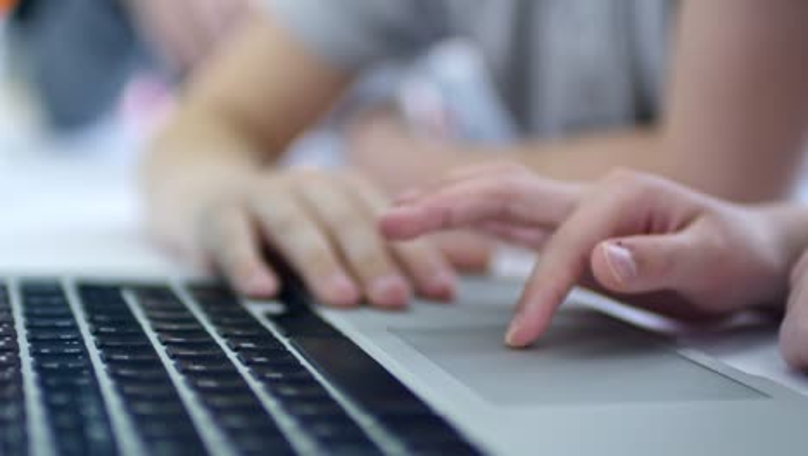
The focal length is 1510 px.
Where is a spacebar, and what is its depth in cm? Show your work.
Position in the image: (358, 375)
Endpoints: (292, 337), (427, 411)
Apparent size = √((427 − 292)² + (411 − 337)²) = 154 px
Physical size ≈ 4.4 cm
Distance = focal length × physical size / apparent size = 1510 × 4.4 / 154 = 43.1 cm
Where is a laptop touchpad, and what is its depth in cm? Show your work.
Position in the image: (570, 365)
Endpoints: (391, 330), (763, 396)
Apparent size = √((763 − 391)² + (396 − 330)²) = 378 px
Physical size ≈ 11.7 cm
Distance = focal length × physical size / apparent size = 1510 × 11.7 / 378 = 46.7 cm
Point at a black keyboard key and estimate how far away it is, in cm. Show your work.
Position in the image: (303, 325)
Endpoints: (268, 316), (340, 334)
Apparent size = √((340 − 268)² + (334 − 316)²) = 74 px
Physical size ≈ 2.5 cm
Distance = focal length × physical size / apparent size = 1510 × 2.5 / 74 = 51.0 cm
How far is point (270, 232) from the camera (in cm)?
59.9
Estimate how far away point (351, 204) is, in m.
0.603
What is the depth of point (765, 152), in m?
0.679
